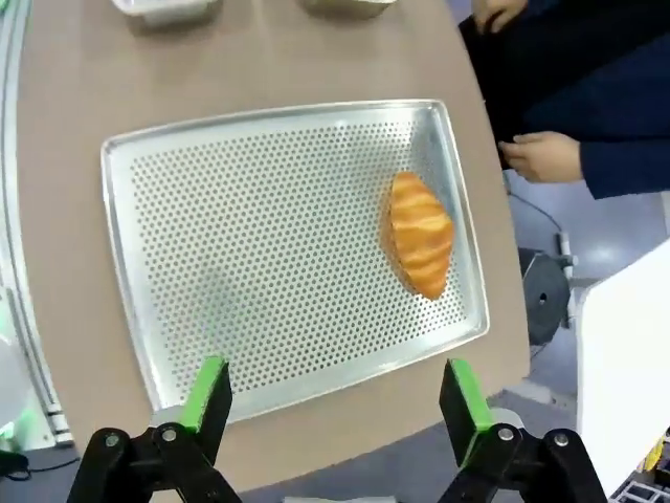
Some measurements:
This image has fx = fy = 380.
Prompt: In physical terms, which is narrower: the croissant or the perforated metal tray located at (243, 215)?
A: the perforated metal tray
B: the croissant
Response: B

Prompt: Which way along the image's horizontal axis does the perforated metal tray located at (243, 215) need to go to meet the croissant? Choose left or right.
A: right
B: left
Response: A

